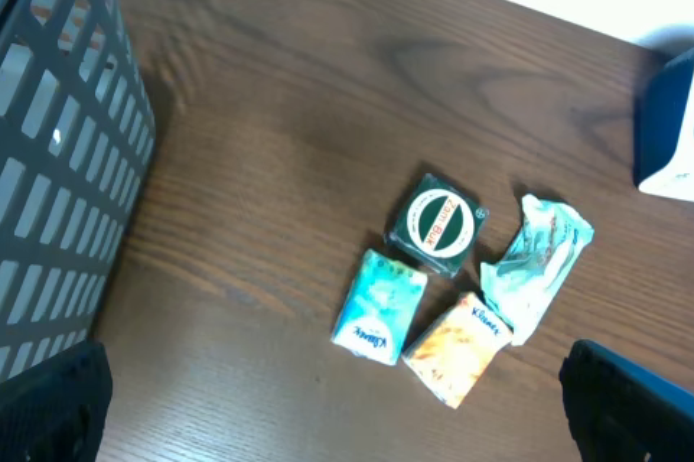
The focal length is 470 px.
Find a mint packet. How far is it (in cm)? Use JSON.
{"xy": [388, 286], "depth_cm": 35.8}
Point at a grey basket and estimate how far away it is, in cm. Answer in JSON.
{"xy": [6, 165], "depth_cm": 16.6}
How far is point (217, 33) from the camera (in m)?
0.425
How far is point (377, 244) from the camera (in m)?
0.396
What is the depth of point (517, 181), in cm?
42.2
